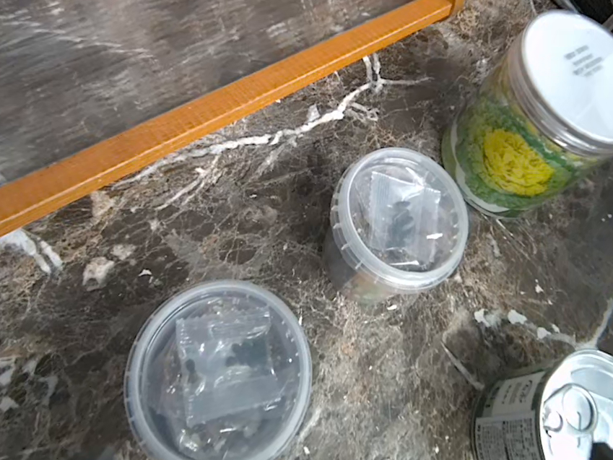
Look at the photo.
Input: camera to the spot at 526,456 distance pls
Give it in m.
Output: Around 0.219 metres.
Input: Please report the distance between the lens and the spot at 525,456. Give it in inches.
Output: Around 8.6 inches.
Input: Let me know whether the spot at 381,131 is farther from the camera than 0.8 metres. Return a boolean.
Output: False
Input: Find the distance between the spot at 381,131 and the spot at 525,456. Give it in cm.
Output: Around 20.0 centimetres.
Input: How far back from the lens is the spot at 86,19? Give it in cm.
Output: Around 30.7 centimetres.
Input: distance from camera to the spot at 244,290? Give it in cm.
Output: Around 20.3 centimetres.
